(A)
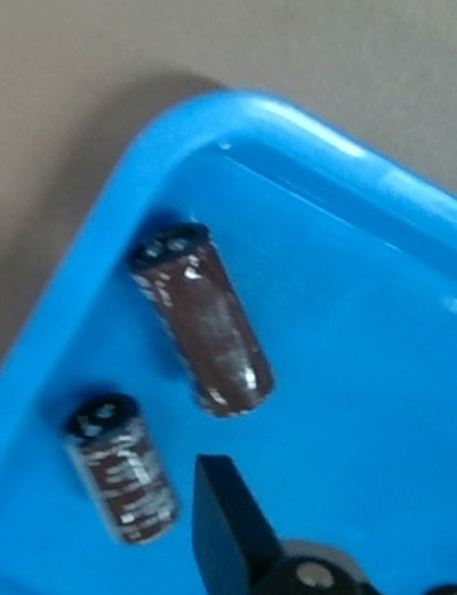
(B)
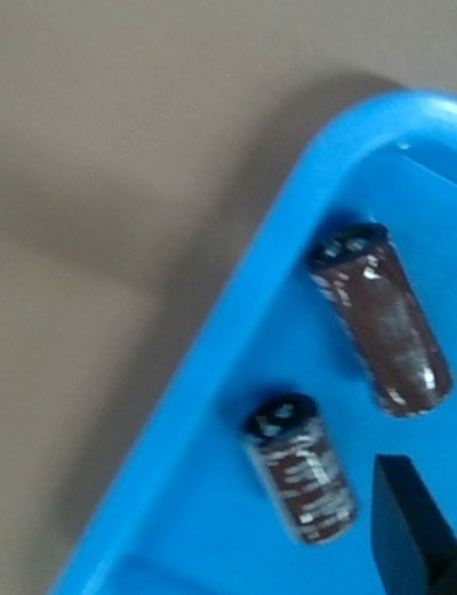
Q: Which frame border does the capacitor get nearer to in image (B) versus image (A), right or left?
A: right
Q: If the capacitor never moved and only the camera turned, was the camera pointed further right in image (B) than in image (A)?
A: no
